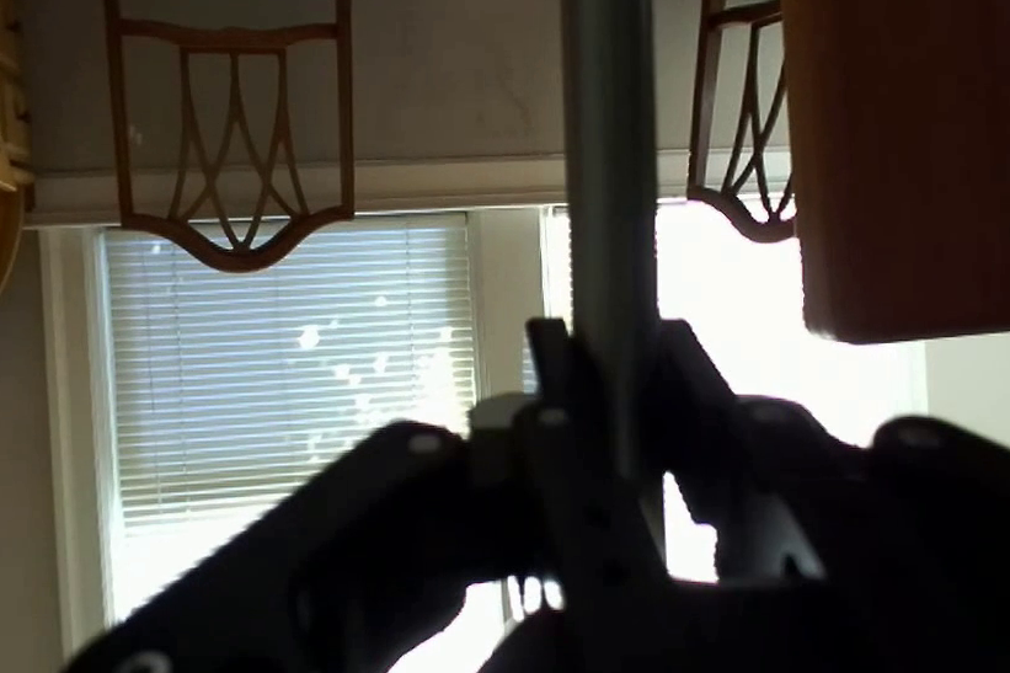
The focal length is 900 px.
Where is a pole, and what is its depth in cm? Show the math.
Location: (600, 315)
Edges: (566, 146), (655, 144)
Size in pixels = √((655 - 566)² + (146 - 144)²) = 89 px
Actual size ≈ 1.5 cm
Depth = focal length × actual size / size in pixels = 900 × 1.5 / 89 = 15.2 cm
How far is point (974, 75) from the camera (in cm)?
32.6
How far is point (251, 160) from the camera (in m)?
1.563
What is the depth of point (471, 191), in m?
1.672
